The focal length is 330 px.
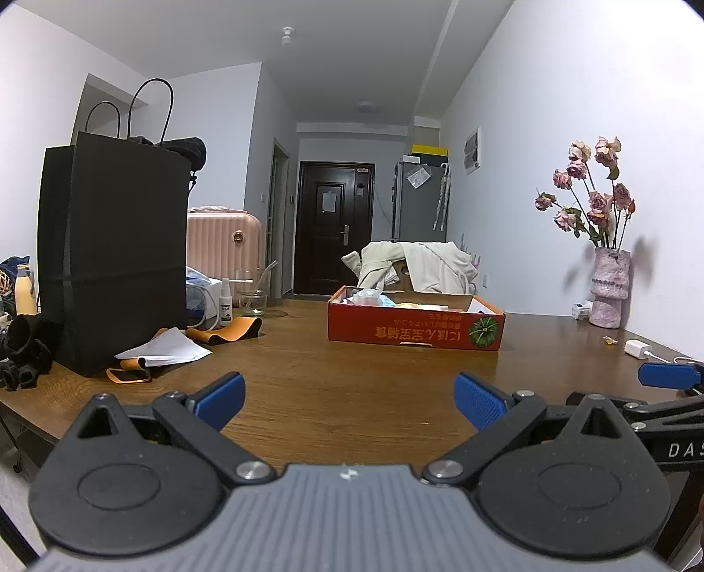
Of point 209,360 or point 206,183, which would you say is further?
point 206,183

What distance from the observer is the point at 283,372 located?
44.0 centimetres

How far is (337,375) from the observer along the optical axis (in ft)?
1.462

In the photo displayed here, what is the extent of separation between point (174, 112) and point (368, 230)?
331.4 centimetres

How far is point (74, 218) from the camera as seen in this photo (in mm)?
295

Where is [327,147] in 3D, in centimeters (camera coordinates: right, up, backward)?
(-37.3, 232.9, -486.3)

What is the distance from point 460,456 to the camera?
0.064 metres

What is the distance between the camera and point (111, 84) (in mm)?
2080

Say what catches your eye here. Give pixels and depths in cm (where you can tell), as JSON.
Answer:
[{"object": "white paper sheet", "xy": [165, 350]}, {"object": "tall black paper bag", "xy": [112, 269], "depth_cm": 37.2}, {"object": "red cardboard box", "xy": [416, 328], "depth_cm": 57.9}, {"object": "worktop", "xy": [352, 379], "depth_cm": 43.5}]

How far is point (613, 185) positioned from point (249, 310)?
3.317ft

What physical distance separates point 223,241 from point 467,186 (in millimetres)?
2410

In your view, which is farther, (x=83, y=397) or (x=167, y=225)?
(x=167, y=225)

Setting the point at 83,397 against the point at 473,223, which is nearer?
the point at 83,397

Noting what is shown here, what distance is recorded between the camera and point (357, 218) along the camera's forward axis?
5057 mm

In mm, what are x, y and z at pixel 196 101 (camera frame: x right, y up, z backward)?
(-1602, 1988, -2709)

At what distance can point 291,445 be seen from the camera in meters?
0.276

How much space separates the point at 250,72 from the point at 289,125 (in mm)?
1464

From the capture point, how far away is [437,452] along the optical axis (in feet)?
0.899
